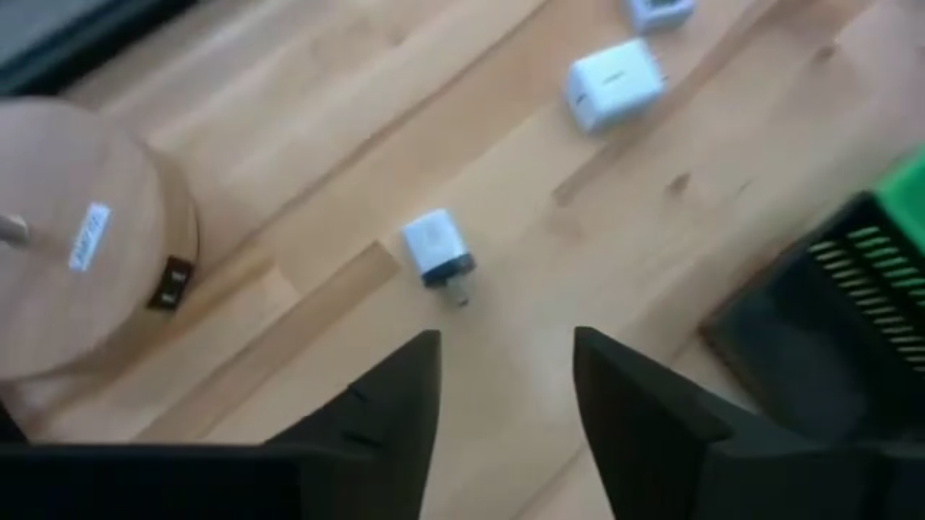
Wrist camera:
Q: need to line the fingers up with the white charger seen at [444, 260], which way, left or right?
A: Left
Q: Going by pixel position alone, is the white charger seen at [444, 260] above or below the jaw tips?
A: Above
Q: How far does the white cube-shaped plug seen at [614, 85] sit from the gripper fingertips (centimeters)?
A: 20 centimeters
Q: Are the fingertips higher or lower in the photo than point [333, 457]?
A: Higher
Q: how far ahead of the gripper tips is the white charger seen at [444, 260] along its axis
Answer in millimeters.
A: 125 millimeters
